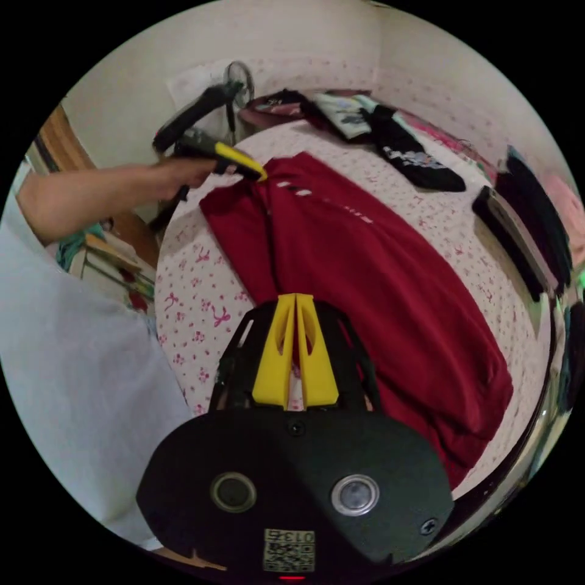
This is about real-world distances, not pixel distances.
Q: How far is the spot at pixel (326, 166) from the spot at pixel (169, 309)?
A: around 14.9in
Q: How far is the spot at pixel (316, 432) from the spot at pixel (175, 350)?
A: around 8.8in
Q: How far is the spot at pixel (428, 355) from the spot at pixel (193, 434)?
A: around 8.6in
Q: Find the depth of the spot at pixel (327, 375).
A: around 2.6in
